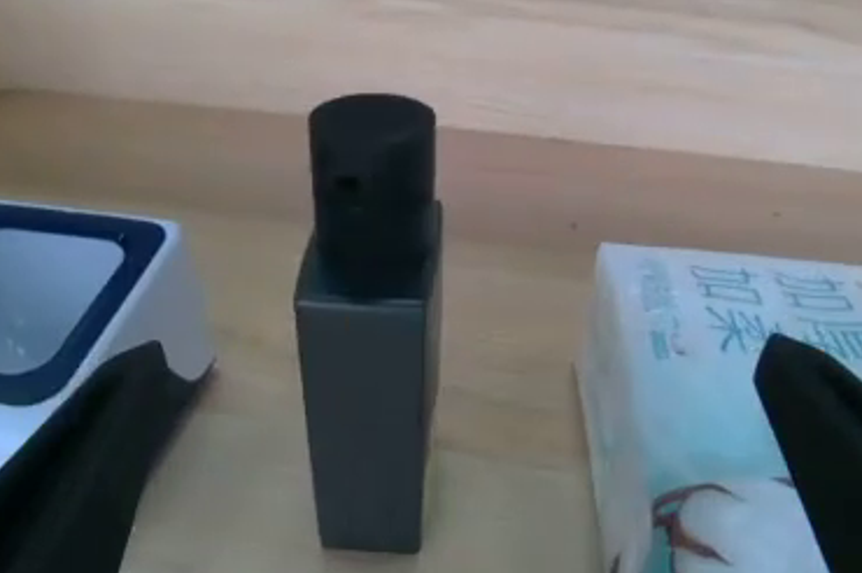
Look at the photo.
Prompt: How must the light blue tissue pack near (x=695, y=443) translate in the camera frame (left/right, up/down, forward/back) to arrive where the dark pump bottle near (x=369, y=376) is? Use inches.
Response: 3.4 in to the left, 0.7 in up, 0.4 in back

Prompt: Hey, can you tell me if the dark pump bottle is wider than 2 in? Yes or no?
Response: No

